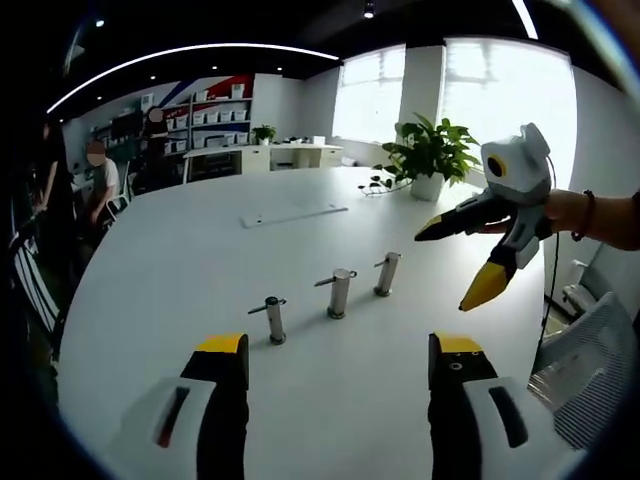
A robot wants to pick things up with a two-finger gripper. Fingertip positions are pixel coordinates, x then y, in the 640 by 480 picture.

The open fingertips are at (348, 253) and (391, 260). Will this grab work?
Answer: No

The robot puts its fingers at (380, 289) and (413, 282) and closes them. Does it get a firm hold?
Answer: No

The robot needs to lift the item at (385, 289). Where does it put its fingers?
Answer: [[366, 271], [409, 275]]

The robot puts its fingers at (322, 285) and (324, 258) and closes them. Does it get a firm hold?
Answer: No

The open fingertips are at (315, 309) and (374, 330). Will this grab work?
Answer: No

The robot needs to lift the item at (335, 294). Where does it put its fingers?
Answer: [[314, 308], [352, 282]]

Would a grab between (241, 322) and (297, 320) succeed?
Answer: Yes

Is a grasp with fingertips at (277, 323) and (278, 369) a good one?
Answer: No

